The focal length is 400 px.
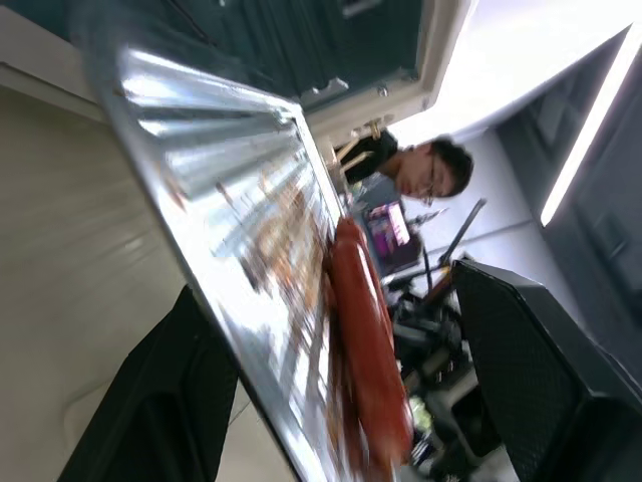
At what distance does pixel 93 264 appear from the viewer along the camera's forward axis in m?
0.17

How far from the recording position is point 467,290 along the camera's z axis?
0.10 m

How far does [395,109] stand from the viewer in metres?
0.33

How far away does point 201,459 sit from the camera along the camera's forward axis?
69mm

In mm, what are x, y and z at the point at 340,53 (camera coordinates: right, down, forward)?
(16, -153, 319)

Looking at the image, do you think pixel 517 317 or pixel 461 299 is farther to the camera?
pixel 461 299

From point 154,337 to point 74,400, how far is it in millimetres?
100

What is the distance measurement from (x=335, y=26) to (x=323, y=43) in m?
0.02

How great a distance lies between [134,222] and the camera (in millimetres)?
198

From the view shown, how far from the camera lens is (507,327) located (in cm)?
7.5

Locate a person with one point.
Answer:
[422, 171]

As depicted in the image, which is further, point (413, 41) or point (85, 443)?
point (413, 41)

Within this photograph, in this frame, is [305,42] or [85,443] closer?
[85,443]

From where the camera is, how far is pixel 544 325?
0.216 feet

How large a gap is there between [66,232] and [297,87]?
23.2cm

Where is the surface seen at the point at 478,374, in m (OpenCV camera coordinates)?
(0.036, 0.030, 0.089)

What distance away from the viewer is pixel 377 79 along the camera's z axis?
0.31 meters
